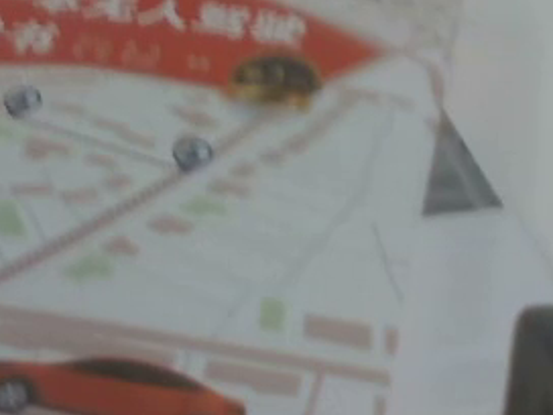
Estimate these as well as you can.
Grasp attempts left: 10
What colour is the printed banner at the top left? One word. Red
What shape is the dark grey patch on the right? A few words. A triangle
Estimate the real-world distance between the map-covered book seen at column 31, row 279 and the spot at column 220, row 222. Around 5.2 centimeters.
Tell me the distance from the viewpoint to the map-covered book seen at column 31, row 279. Around 29.7 centimeters.
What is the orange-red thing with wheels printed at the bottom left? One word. Car
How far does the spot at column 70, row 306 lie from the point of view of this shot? Around 29.1 centimeters.
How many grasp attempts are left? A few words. 10 attempts
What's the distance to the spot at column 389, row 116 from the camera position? Around 36.0 centimeters.
